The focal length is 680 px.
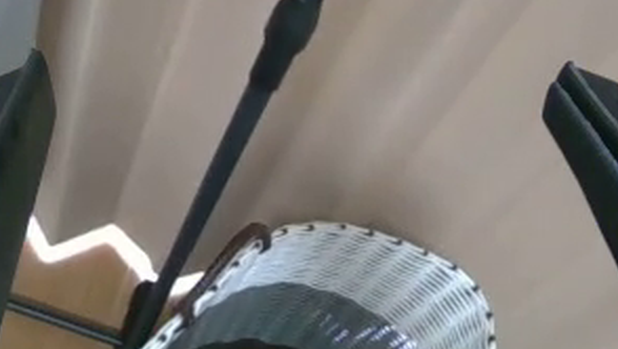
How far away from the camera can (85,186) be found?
1114mm

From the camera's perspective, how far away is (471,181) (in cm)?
93.7

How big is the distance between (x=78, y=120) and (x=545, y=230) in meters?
0.703

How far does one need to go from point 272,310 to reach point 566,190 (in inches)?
16.71

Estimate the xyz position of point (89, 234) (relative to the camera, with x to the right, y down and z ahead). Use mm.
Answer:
(-372, 102, 1147)

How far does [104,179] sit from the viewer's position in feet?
3.668

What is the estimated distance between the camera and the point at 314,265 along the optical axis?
2.905 feet

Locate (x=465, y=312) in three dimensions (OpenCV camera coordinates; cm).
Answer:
(19.2, 16.8, 87.7)

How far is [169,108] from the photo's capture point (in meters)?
0.985

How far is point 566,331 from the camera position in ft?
3.742

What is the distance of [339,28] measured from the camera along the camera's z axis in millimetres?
826

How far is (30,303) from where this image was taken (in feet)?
3.441

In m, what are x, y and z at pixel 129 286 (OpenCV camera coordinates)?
(-0.299, 0.187, 1.136)

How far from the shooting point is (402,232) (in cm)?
105.3
